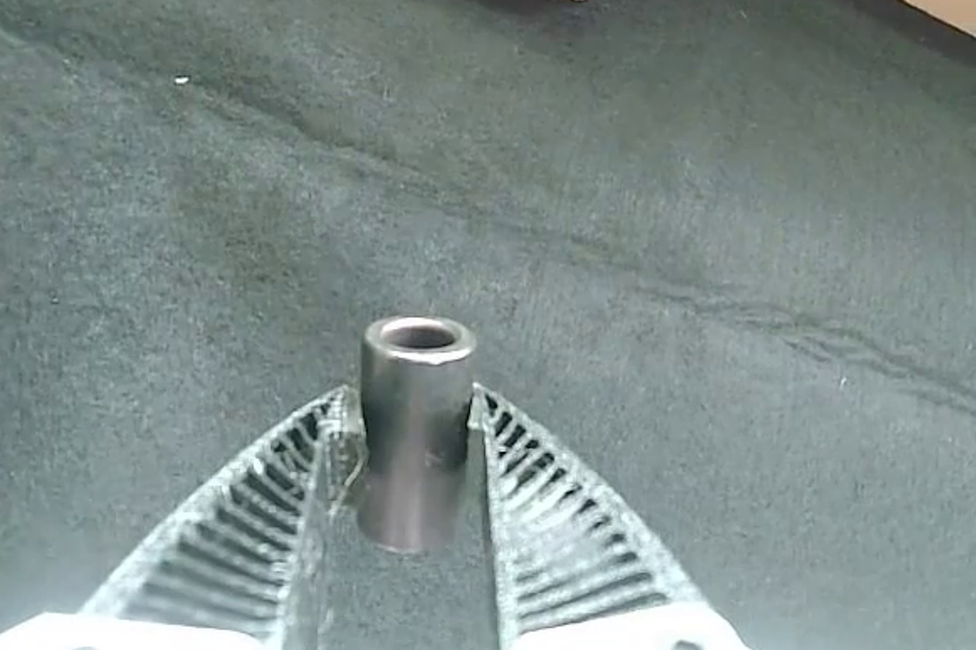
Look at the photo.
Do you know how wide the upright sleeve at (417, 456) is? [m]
0.016 m
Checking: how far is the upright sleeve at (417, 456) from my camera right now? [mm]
120 mm
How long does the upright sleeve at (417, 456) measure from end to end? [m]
0.039 m
